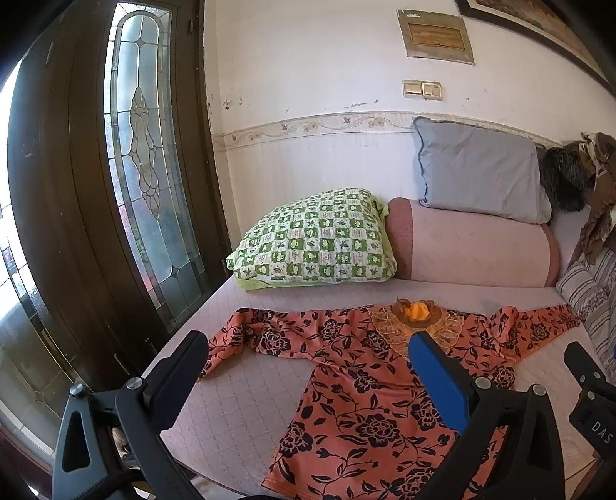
**Question:** distance from pixel (434, 337) to pixel (293, 390), in mm? Digits only.
**Answer:** 353

**Question:** Calculate the distance from pixel (300, 269) to pixel (217, 265). Give it in mm. Digits only.
**Answer:** 629

**Question:** Compared with pixel (434, 337), is pixel (195, 305) closer to the camera? (Y/N)
**Answer:** N

**Question:** Say the depth of pixel (403, 379). Give it in mm. Digits only.
**Answer:** 415

**Question:** In the actual world, pixel (195, 305) is how far from pixel (175, 233), in mm? Digits only.
**Answer:** 345

**Question:** If I'm looking through this camera, how far away is pixel (217, 265), in mm? Digits only.
**Answer:** 1156

**Question:** Nearer to camera: pixel (300, 269), or pixel (293, 390)?
**Answer:** pixel (293, 390)

